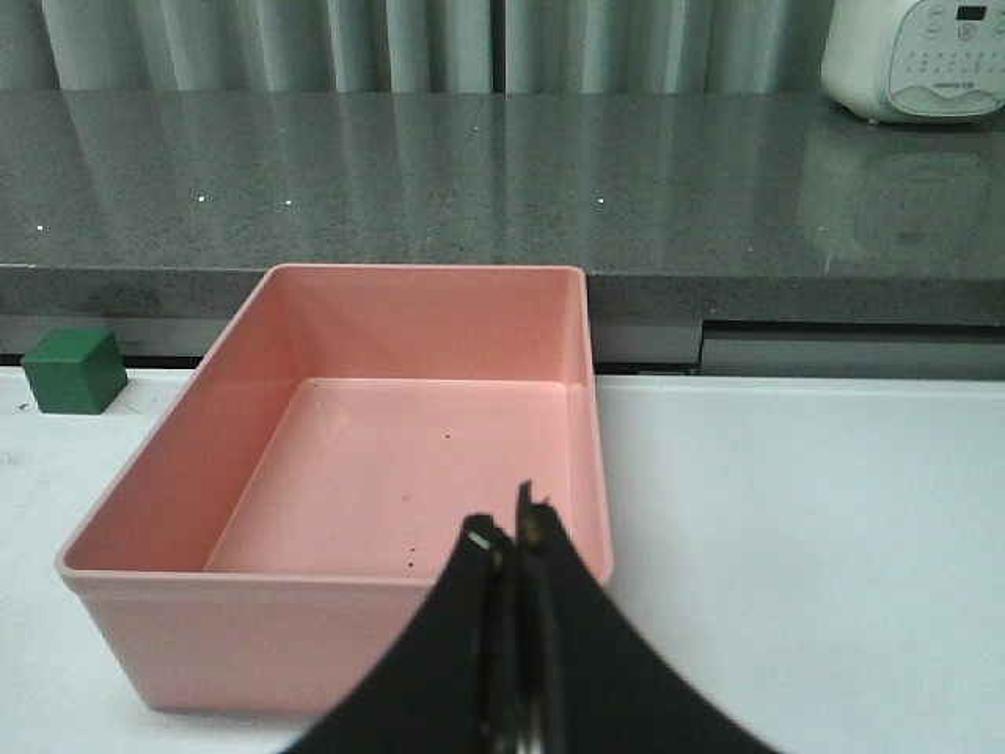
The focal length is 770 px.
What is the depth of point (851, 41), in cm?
93.5
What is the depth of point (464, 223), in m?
0.692
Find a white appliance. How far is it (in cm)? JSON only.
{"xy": [908, 62], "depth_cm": 88.4}
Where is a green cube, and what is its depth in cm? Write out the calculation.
Pixel: (74, 369)
Edge pixels: (74, 329), (74, 412)
Size in the image = 412 - 329 = 83 px
True size ≈ 6.5 cm
Distance from the camera = focal length * true size / size in the image = 770 * 6.5 / 83 = 60.3 cm
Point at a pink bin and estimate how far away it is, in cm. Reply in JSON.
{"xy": [371, 404], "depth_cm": 60.5}
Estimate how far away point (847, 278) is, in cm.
58.8
